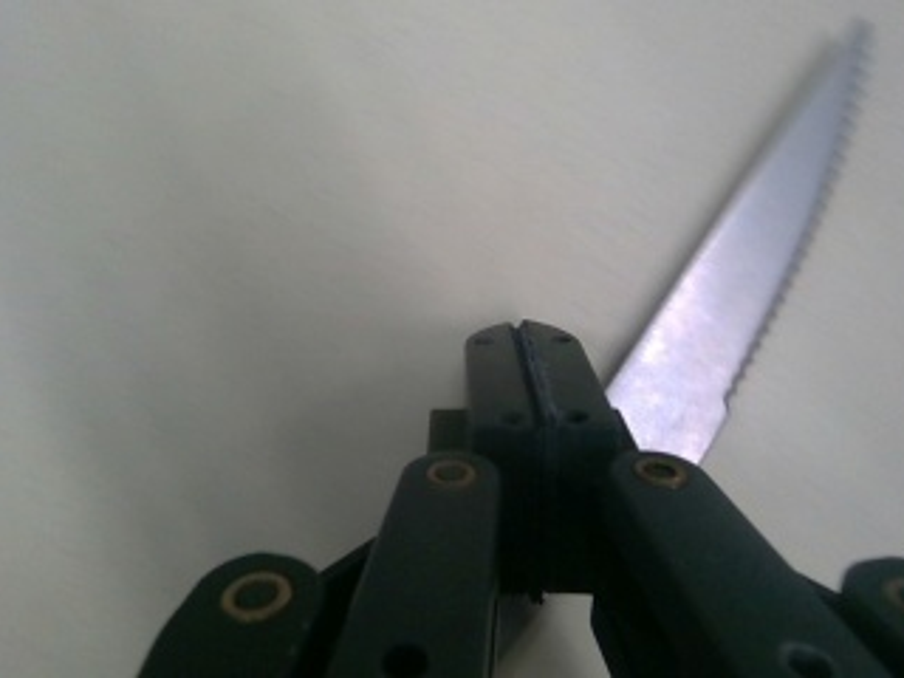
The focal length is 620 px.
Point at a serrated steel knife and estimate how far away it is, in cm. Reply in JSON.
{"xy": [735, 266], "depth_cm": 11.2}
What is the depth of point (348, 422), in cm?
11.4
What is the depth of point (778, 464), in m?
0.110
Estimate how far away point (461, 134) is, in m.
0.117
